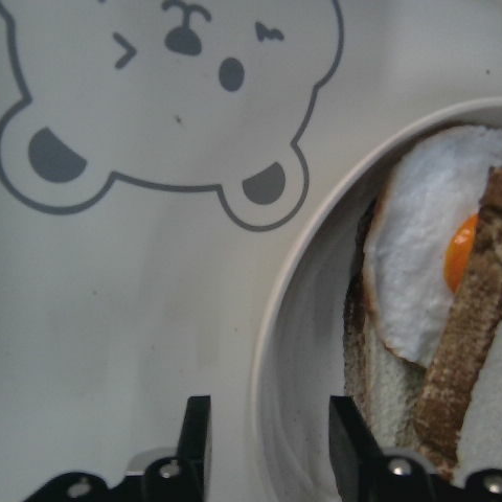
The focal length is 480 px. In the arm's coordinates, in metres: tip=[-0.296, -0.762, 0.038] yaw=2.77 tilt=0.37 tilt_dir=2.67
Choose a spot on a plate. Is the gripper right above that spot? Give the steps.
Plate: pixel (297, 370)
Going straight down, the gripper lands at: (236, 391)
Gap right in the picture ≈ 0.026 m
Gap up in the picture ≈ 0.005 m
Picture right, in the arm's axes = (cos(yaw), sin(yaw)) = (cos(2.77), sin(2.77)) = (-0.932, 0.363)
Picture up, in the arm's axes = (-sin(yaw), cos(yaw)) = (-0.363, -0.932)
Move = gap right × picture right + gap up × picture up = 0.026 × (-0.932, 0.363) + 0.005 × (-0.363, -0.932) = (-0.026, 0.005) m
Target = tip + move = (-0.296, -0.762) + (-0.026, 0.005) = (-0.322, -0.757) m
Distance to move = √((-0.026)² + 0.005²) = 0.026 m
Lined up (within 0.02 m)? 0.026 ≥ 0.02, so no
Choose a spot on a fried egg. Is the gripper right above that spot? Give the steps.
Fried egg: pixel (418, 243)
Going straight down, the gripper lands at: (236, 391)
Gap right in the picture ≈ 0.057 m
Gap up in the picture ≈ 0.058 m
Picture right, in the arm's axes = (cos(yaw), sin(yaw)) = (cos(2.77), sin(2.77)) = (-0.932, 0.363)
Picture up, in the arm's axes = (-sin(yaw), cos(yaw)) = (-0.363, -0.932)
Move = gap right × picture right + gap up × picture up = 0.057 × (-0.932, 0.363) + 0.058 × (-0.363, -0.932) = (-0.074, -0.033) m
Target = tip + move = (-0.296, -0.762) + (-0.074, -0.033) = (-0.370, -0.795) m
Distance to move = √((-0.074)² + (-0.033)²) = 0.081 m
Lined up (within 0.02 m)? 0.081 ≥ 0.02, so no
